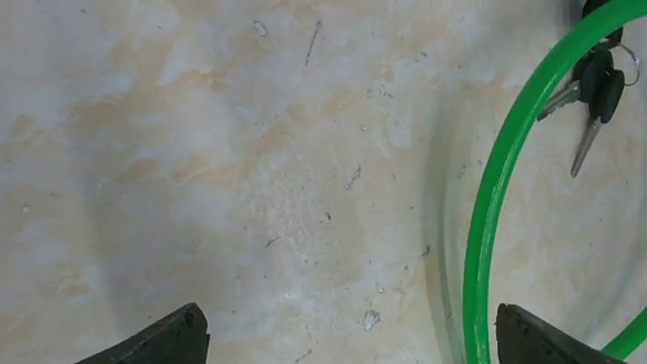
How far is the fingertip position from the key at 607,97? The key at 607,97 lies roughly 22.4 centimeters from the fingertips.
